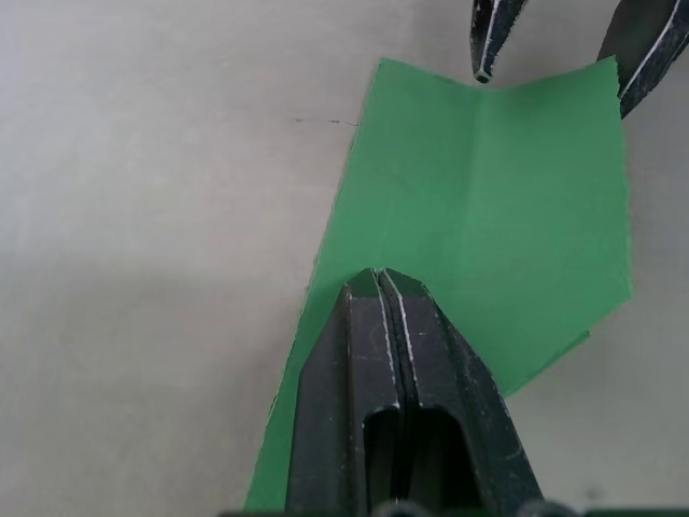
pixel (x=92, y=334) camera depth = 9.7 cm.
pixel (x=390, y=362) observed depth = 6.3 cm.
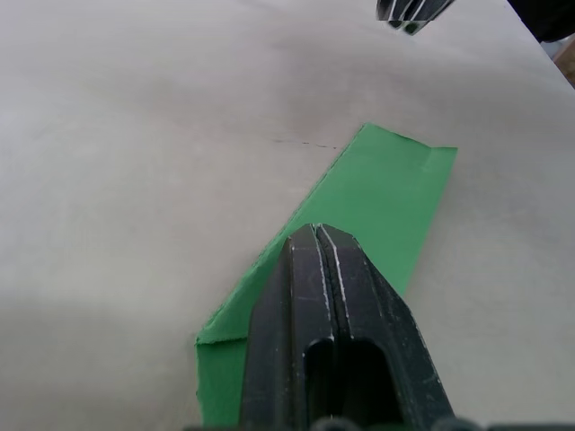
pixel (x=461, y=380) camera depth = 9.5 cm.
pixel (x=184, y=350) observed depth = 8.5 cm.
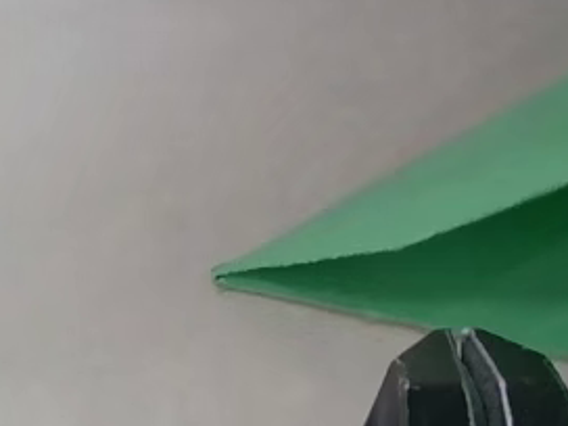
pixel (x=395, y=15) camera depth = 19.9 cm.
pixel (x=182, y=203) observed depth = 19.5 cm.
